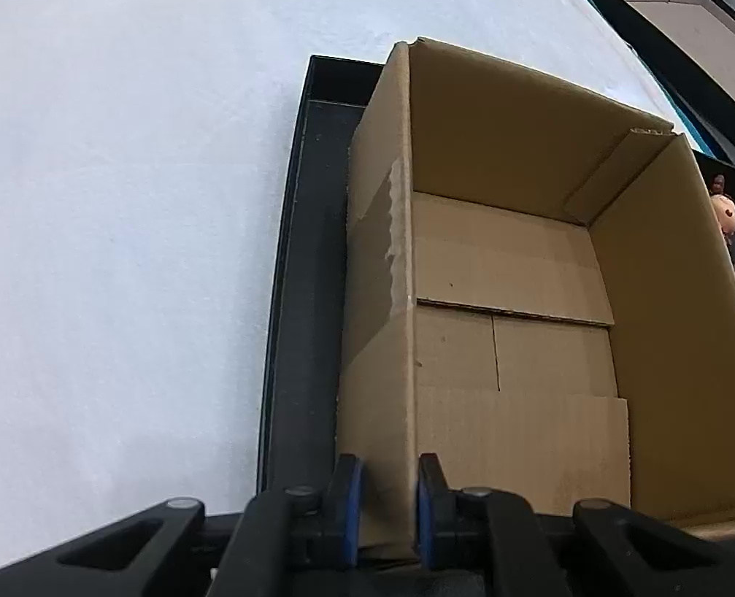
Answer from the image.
In this image, the depth of pixel (671, 336) is roughly 230 mm.
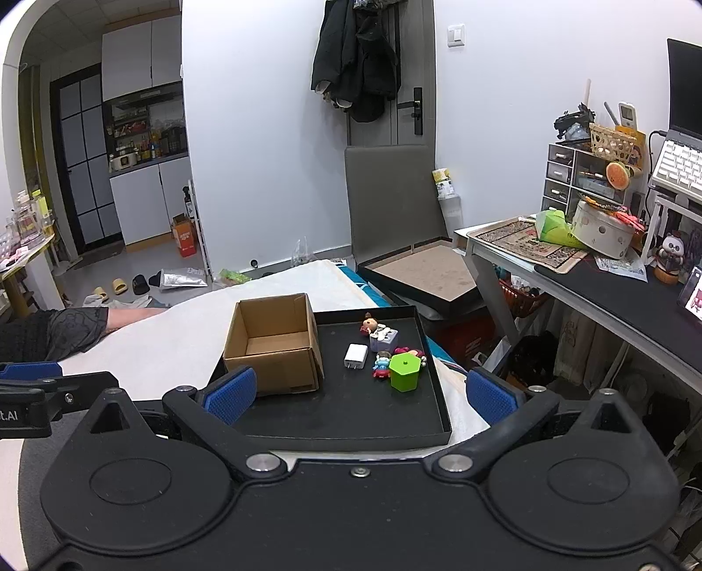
In this image, the depth of pixel (231, 143) is roughly 1560 mm.
